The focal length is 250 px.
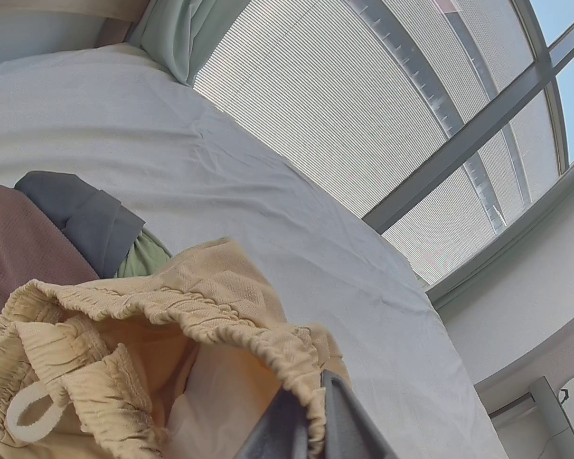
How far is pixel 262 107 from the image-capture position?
109.2cm

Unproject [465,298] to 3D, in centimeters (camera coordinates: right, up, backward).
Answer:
(151.2, -57.7, -171.9)

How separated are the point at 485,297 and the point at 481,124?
1.372 meters

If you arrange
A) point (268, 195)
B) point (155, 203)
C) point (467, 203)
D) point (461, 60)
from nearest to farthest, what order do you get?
point (155, 203), point (268, 195), point (461, 60), point (467, 203)

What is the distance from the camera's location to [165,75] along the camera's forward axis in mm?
771

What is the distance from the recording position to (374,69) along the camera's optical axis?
102.6cm

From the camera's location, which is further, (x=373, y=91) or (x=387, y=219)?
(x=387, y=219)

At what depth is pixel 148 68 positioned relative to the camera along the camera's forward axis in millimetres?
697

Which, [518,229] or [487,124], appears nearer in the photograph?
[487,124]

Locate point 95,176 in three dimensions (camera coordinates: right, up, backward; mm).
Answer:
(-272, 77, -299)

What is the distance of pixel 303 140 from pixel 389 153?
1.690 ft

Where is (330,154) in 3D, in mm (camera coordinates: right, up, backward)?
(228, 404, -1289)

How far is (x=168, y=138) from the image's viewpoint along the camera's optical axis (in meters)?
0.515

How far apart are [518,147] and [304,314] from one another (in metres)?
1.901

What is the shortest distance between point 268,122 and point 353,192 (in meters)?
0.657

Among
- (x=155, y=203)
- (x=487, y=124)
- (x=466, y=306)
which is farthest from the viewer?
(x=466, y=306)

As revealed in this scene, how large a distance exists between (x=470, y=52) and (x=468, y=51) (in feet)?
0.065

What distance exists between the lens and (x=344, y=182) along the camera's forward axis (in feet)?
4.616

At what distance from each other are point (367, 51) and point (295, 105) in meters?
0.427

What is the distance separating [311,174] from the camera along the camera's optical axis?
1.346m

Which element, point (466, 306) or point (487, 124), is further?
point (466, 306)

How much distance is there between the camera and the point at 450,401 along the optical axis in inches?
22.03

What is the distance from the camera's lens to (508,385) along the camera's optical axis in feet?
4.620
